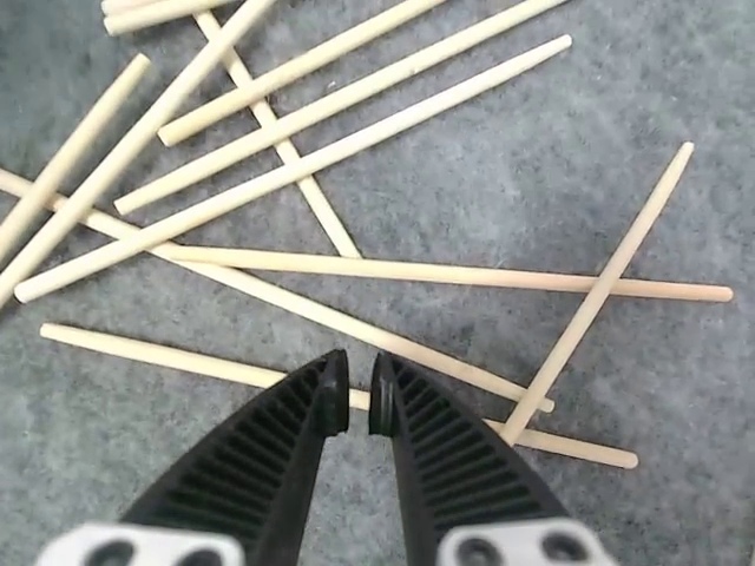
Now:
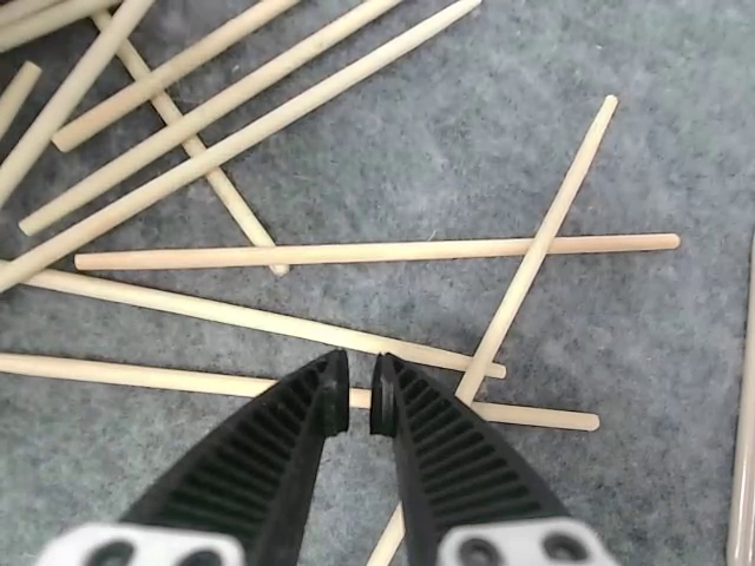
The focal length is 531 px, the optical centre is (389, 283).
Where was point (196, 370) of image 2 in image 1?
[264, 367]
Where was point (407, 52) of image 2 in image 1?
[494, 86]
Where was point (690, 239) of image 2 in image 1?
[742, 294]
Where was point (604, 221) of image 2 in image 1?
[662, 267]
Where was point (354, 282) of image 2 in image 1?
[420, 300]
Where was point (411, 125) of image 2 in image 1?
[489, 155]
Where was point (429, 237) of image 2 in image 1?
[496, 265]
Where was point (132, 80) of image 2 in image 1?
[235, 86]
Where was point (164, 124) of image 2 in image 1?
[259, 126]
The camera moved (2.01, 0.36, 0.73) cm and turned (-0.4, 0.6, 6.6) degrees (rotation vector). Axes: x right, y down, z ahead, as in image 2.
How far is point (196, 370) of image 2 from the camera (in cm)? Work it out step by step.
In image 1: (264, 367)
Lens distortion: small
Corrected for the turn = (264, 367) rotated by (0.4, -0.6, -6.6) degrees = (269, 378)
Parallax in x = 269 − 196 = 73 px
Pixels from centre = 269 − 389 = -120 px
Depth = (focal length × move right − pixels from centre × move ahead) ÷ parallax = (531 × 2.01 − (-120) × 0.73) ÷ 73 = (1067.31 − (-87.6)) ÷ 73 = 1154.91 ÷ 73 = 15.8 cm
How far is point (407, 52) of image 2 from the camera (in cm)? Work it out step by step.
In image 1: (494, 86)
Lens distortion: small
Corrected for the turn = (494, 86) rotated by (0.4, -0.6, -6.6) degrees = (465, 72)
Parallax in x = 465 − 407 = 58 px
Pixels from centre = 465 − 389 = 76 px
Depth = (focal length × move right − pixels from centre × move ahead) ÷ parallax = (531 × 2.01 − 76 × 0.73) ÷ 58 = (1067.31 − 55.48) ÷ 58 = 1011.83 ÷ 58 = 17.4 cm
